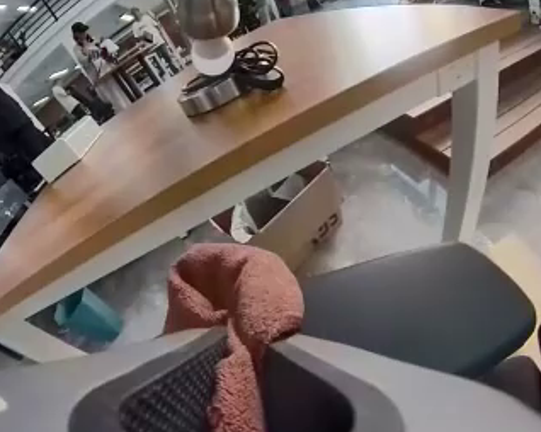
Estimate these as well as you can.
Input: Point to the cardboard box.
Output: (296, 221)
